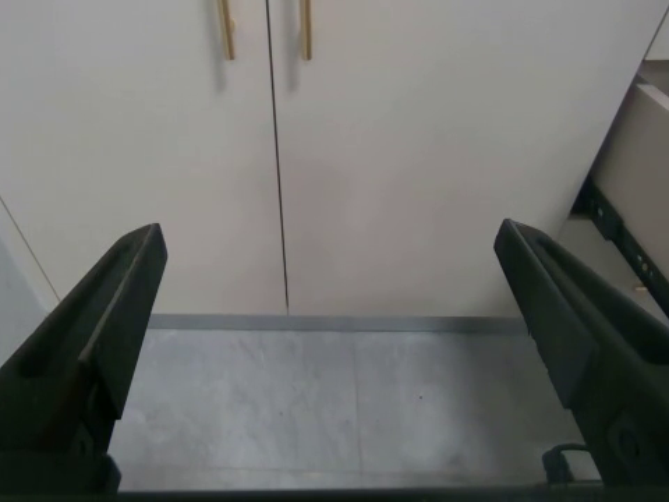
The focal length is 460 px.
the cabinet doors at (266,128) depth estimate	565 millimetres
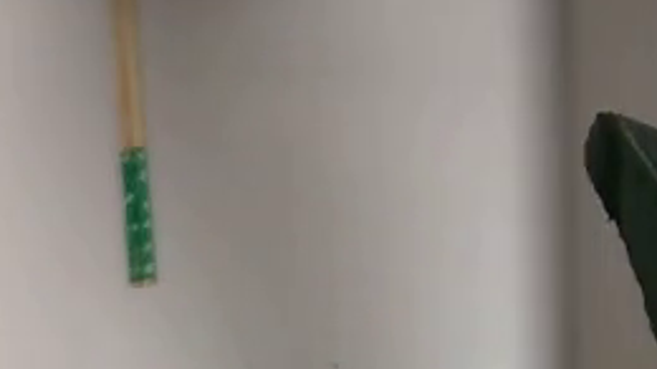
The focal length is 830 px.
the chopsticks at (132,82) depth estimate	436 millimetres
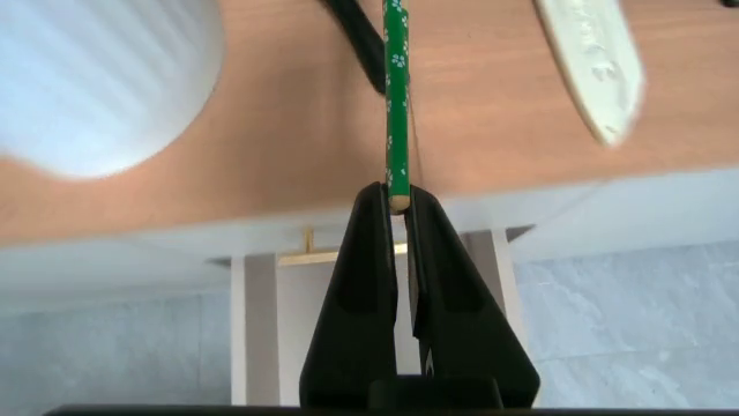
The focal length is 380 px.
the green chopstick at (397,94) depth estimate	127 millimetres
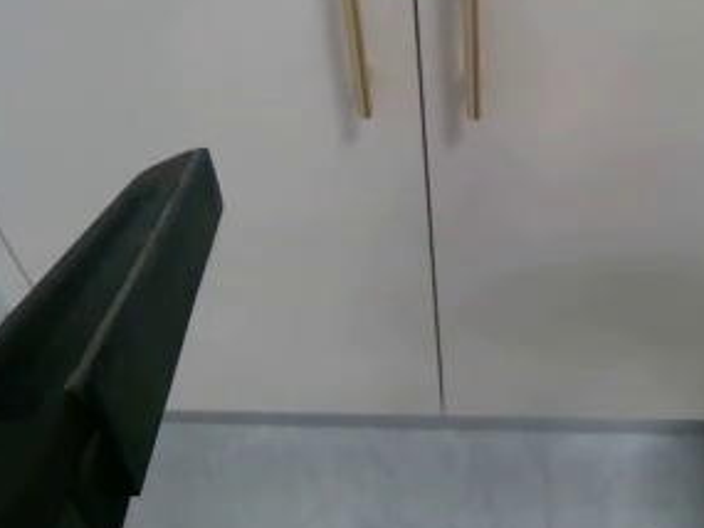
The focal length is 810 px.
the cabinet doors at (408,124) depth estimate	640 millimetres
